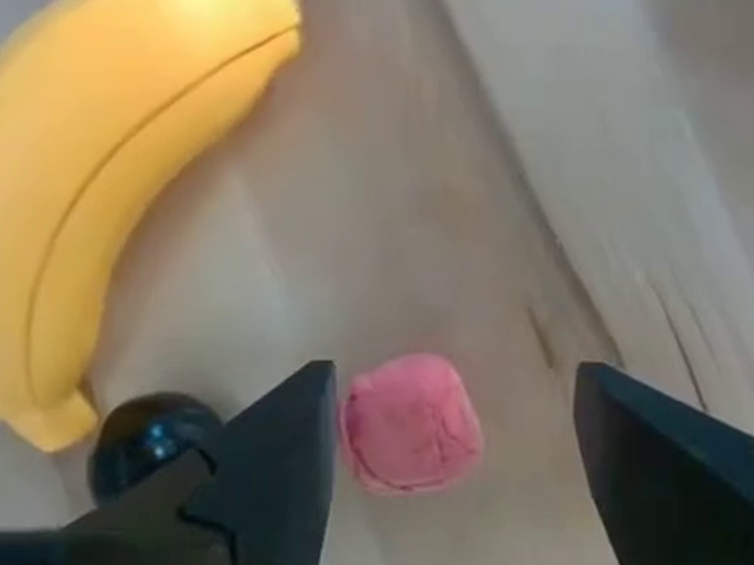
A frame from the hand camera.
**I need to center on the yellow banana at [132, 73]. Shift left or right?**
From what I can see, left.

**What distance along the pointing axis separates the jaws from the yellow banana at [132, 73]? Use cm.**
1.6cm or so.

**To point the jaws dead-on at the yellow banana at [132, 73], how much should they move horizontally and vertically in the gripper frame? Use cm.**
Move 5.6cm left and 4.9cm up.

